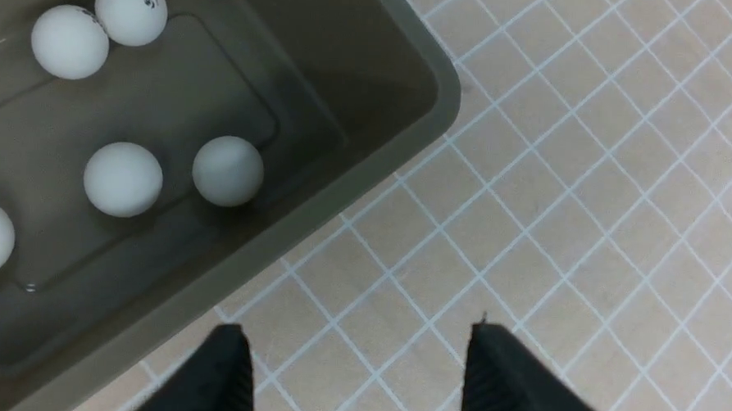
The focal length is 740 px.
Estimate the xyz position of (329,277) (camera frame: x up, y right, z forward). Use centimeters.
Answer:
(-4.3, -2.2, 44.3)

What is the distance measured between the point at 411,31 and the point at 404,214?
0.12 metres

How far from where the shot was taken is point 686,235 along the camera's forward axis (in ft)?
1.77

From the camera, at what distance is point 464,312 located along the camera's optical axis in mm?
464

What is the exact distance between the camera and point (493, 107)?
51.8 cm

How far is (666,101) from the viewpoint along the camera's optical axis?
0.57m

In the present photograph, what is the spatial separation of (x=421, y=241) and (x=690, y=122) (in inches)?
9.87

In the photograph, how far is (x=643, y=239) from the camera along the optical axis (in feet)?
1.72

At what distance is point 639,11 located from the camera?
0.59 metres

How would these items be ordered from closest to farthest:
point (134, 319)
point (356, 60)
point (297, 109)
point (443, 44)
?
point (134, 319) → point (356, 60) → point (297, 109) → point (443, 44)

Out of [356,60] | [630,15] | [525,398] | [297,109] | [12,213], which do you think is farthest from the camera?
[630,15]

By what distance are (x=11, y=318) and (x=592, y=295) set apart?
1.161 ft

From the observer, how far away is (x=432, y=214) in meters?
0.48

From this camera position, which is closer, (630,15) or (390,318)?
(390,318)

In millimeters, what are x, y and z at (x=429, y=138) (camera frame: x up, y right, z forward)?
(35, 33, 389)

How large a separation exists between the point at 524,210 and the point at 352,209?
12.2 centimetres

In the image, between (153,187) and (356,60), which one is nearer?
(153,187)

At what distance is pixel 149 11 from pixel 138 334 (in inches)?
7.77

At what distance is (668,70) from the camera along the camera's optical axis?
581 millimetres

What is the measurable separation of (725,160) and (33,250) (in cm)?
48.8

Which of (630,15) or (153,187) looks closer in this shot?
(153,187)

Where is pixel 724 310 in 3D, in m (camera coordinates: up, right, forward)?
(-0.074, 0.251, 0.530)

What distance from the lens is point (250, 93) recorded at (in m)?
0.46
